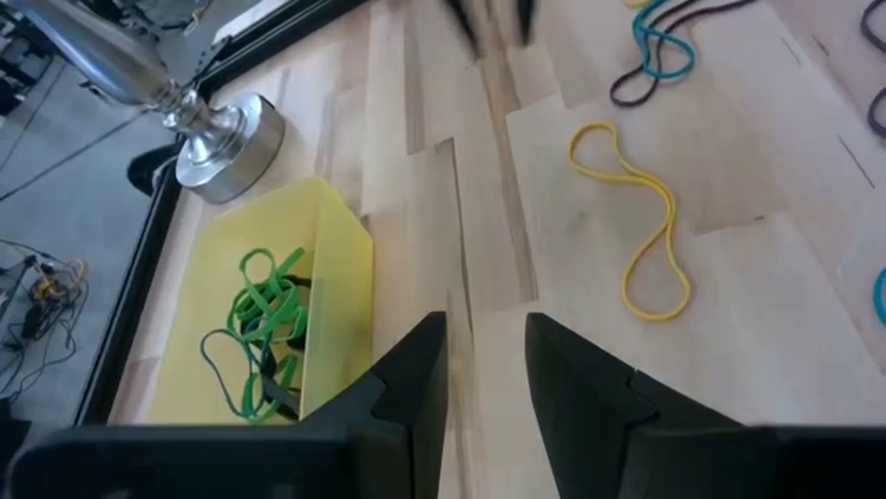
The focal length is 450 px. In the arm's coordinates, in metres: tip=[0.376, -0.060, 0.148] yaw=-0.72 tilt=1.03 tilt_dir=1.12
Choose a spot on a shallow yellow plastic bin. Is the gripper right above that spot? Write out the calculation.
Shallow yellow plastic bin: at (299, 215)
Going straight down, the gripper lands at: (592, 450)
Offset right in the picture: about -0.178 m
Offset up in the picture: about 0.177 m
Picture right, in the arm's axes = (cos(yaw), sin(yaw)) = (cos(-0.72), sin(-0.72)) = (0.752, -0.659)
Picture up, in the arm's axes = (-sin(yaw), cos(yaw)) = (0.659, 0.752)
Move = offset right * picture right + offset up * picture up = -0.178 * (0.752, -0.659) + 0.177 * (0.659, 0.752) = (-0.017, 0.250) m
New position = tip + move = (0.376, -0.060) + (-0.017, 0.250) = (0.359, 0.190) m
Length of the move = sqrt((-0.017)^2 + 0.250^2) = 0.251 m
Lined up (within 0.02 m)? 0.251 >= 0.02, so no
